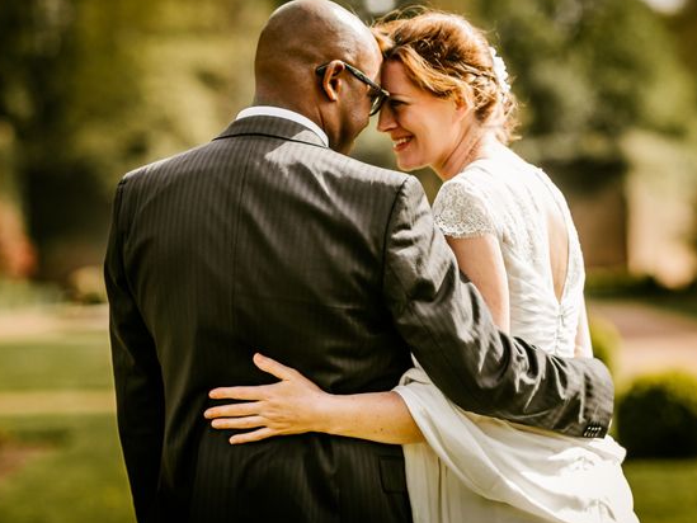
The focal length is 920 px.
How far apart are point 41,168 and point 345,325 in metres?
30.0

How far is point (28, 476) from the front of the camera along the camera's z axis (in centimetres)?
775

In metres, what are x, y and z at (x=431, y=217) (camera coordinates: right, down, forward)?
(0.19, -0.10, 2.15)

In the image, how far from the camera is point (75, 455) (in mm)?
8488

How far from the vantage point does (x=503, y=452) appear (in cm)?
227

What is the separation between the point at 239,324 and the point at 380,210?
16.3 inches

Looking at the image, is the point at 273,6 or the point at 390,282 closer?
the point at 390,282

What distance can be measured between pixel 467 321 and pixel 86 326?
18972 millimetres

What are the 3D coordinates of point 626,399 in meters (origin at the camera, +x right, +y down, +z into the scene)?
(2.47, 1.22, 8.10)

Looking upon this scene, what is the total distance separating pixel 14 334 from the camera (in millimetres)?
18774

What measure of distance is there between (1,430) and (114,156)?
2179cm

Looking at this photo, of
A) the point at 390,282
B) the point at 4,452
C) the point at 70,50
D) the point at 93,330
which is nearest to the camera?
the point at 390,282

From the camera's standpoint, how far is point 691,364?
13440mm

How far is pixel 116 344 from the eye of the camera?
2425 millimetres

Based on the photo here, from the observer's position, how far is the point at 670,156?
111ft

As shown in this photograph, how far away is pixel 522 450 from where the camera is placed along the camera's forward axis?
7.54 ft

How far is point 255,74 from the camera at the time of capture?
229 centimetres

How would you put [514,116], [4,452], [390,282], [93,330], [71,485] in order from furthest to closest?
[93,330] > [4,452] > [71,485] > [514,116] > [390,282]

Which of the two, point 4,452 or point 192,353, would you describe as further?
point 4,452

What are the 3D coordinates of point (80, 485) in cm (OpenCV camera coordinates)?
(-215, 180, 743)

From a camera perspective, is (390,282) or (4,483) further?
(4,483)

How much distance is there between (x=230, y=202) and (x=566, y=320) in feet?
3.25

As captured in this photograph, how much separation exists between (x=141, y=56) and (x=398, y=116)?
29.3 metres
